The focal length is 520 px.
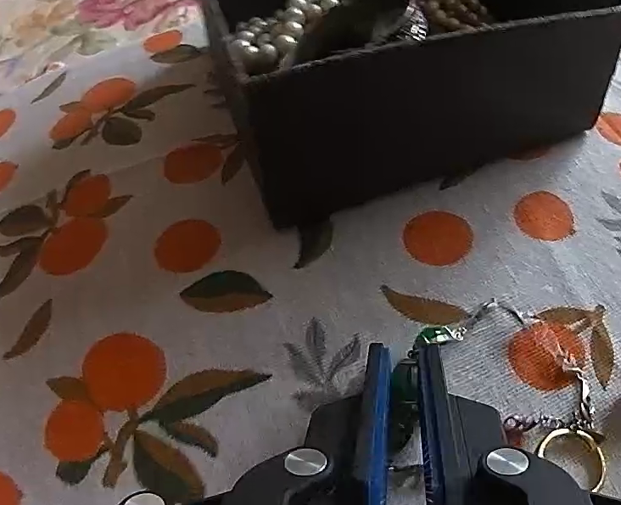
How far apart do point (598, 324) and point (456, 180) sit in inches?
2.64

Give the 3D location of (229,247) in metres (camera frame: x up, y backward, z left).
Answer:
(0.001, -0.162, 0.025)

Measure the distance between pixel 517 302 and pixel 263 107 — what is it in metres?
0.087

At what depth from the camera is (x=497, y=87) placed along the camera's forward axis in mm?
141

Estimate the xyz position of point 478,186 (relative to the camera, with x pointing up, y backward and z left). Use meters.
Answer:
(0.022, -0.166, -0.056)

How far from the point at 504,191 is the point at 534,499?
0.389ft

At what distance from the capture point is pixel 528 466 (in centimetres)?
7.2

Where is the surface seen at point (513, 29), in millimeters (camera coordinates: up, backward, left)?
(61, -125, -54)

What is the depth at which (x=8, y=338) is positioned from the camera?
0.150 metres

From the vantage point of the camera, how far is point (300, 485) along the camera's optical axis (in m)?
0.075

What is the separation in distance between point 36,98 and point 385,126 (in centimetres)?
18.7

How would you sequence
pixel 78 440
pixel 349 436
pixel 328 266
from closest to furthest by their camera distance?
pixel 349 436 → pixel 78 440 → pixel 328 266

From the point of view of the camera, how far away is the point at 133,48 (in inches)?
9.50

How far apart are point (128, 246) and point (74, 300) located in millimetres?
26

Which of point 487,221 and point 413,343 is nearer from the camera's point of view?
point 413,343

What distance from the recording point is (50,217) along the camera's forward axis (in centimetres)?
17.9

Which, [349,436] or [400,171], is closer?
[349,436]

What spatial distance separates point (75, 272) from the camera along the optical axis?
16.3 centimetres

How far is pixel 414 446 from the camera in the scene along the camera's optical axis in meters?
0.120

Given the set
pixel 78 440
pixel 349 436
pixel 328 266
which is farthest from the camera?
pixel 328 266

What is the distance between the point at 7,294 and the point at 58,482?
0.071m

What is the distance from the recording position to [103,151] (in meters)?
0.197

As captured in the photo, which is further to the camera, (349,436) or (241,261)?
(241,261)
